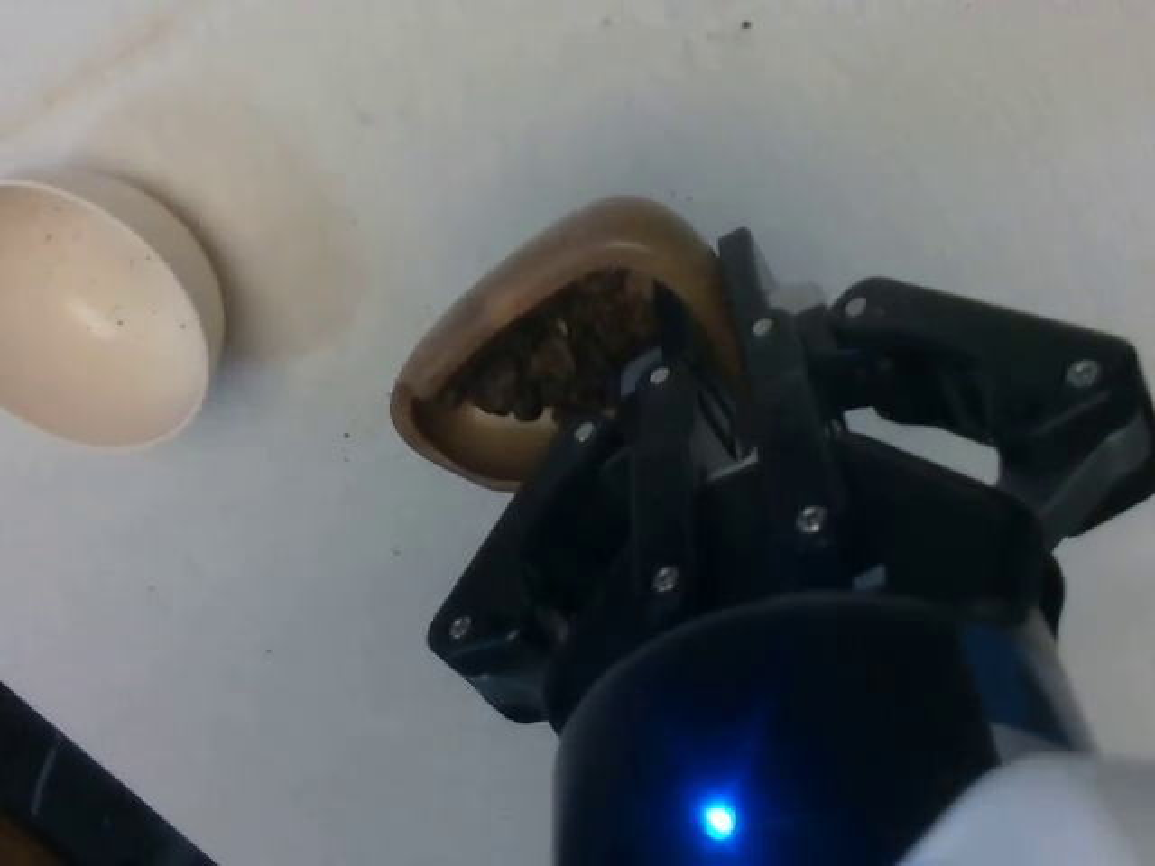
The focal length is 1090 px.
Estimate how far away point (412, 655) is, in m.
0.57
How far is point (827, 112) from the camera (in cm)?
37.4
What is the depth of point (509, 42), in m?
0.38
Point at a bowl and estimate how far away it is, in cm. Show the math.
Position in the image: (110, 293)
Edge pixels: (111, 177), (111, 446)
Size in the image = 446 - 177 = 269 px
True size ≈ 11.3 cm
Depth = focal length × true size / size in the image = 1090 × 11.3 / 269 = 45.8 cm
